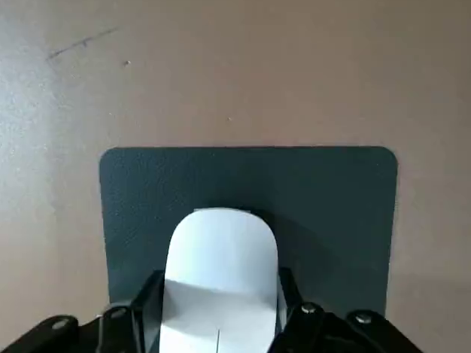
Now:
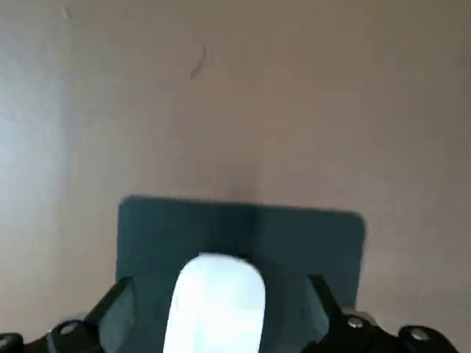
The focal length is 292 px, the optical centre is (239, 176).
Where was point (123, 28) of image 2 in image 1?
out of view
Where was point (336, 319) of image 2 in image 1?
on the gripper
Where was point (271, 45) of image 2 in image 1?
out of view
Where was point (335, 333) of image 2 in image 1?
on the gripper
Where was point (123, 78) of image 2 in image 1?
out of view
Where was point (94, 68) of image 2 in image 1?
out of view
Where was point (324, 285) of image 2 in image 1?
on the gripper
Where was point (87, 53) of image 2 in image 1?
out of view
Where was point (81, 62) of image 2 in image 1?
out of view
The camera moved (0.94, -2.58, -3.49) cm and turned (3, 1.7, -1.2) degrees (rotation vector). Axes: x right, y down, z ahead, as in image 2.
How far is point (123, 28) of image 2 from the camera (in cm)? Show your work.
In image 1: out of view, so can't triangulate
Estimated depth ≈ 18.0 cm
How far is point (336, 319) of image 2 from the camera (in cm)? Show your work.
In image 1: it moves with the camera, so can't triangulate
Estimated depth ≈ 10.1 cm
